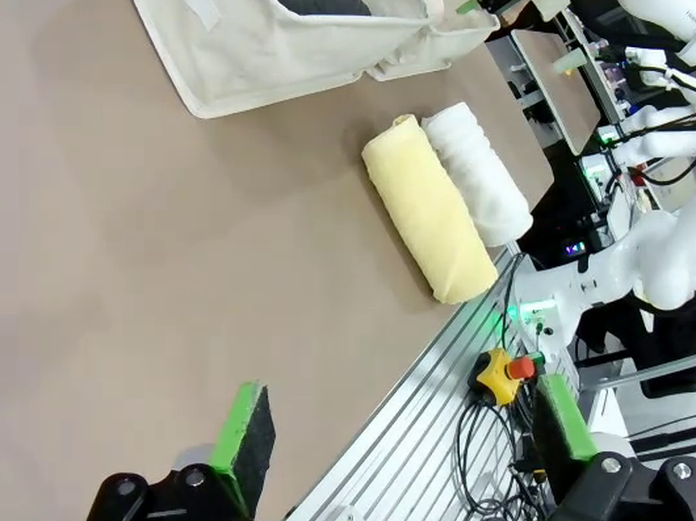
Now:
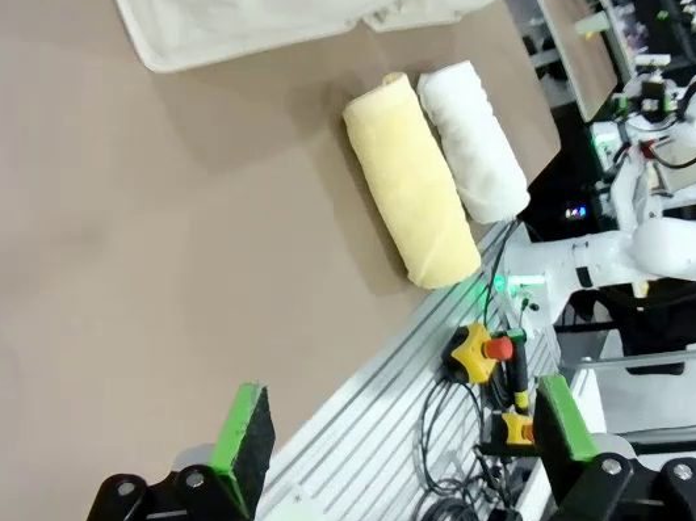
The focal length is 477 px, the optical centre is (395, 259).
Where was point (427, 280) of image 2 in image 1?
[452, 295]
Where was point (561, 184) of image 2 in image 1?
[558, 217]
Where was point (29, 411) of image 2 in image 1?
[105, 414]
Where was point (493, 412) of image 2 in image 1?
[522, 434]
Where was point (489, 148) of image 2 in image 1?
[491, 176]
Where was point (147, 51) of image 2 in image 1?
[192, 101]
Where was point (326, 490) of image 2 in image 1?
[374, 512]
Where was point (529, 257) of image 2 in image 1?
[538, 284]
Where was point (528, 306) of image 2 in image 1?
[542, 331]
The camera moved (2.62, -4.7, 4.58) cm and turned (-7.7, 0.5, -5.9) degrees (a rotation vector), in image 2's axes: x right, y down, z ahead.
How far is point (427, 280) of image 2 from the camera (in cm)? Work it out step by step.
Same point in image 1: (452, 295)
Lens distortion: small
Corrected for the turn = (452, 295) rotated by (7.7, -0.5, 5.9) degrees = (447, 236)
Shift in y = 236 - 280 = -44 px
Pixels from centre = 236 - 259 = -23 px
Depth = (focal length * move down - pixels from centre * move ahead) / shift = (477 * (-4.7) - (-23) * 4.58) / (-44) = (-2241.9 - (-105.34)) / (-44) = -2136.56 / (-44) = 48.6 cm
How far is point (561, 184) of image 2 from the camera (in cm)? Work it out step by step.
Same point in image 1: (558, 217)
Lens distortion: too large to triangulate
Estimated depth ~ 204.2 cm
